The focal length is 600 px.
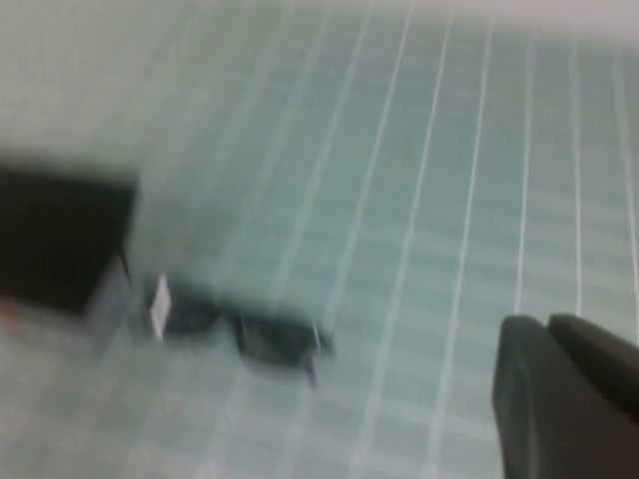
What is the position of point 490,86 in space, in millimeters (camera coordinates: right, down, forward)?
(180, -173, 634)

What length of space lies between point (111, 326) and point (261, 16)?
41.1 cm

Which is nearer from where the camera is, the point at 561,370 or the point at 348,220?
the point at 561,370

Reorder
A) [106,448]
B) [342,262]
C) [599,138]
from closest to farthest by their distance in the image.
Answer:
1. [106,448]
2. [342,262]
3. [599,138]

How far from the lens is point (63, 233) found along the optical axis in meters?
0.44

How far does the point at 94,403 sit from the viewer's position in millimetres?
415

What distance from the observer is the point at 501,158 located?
574 millimetres

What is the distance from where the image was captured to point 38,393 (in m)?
0.42

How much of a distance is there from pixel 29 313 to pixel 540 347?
1.319ft

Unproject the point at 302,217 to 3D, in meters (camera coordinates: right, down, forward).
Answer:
(-0.013, -0.031, 0.520)

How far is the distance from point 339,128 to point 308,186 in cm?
8.2

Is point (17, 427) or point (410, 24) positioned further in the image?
point (410, 24)

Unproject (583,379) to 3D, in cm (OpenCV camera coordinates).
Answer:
(3.6, 1.7, 8.3)

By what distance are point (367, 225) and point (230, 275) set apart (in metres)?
0.13

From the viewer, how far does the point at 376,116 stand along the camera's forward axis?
60.0 cm

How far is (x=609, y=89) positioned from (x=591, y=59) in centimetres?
4.9

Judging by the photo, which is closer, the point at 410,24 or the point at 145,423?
the point at 145,423

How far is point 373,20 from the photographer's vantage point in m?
0.69

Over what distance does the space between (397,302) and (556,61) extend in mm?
367

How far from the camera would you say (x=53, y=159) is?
21.47 inches

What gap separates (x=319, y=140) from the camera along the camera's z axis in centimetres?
57.7

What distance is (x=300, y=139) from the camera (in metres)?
0.58

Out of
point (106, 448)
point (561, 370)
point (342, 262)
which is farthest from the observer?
point (342, 262)
